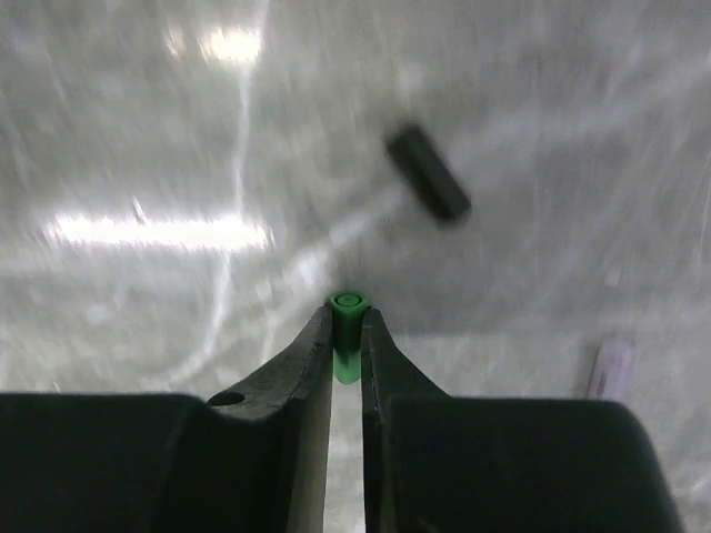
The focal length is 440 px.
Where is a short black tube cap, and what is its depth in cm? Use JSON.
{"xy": [428, 176], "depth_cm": 12.3}
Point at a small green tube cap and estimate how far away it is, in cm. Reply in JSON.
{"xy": [347, 302], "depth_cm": 14.3}
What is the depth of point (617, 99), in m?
0.120
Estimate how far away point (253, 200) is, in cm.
13.1
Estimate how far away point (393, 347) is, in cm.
10.5
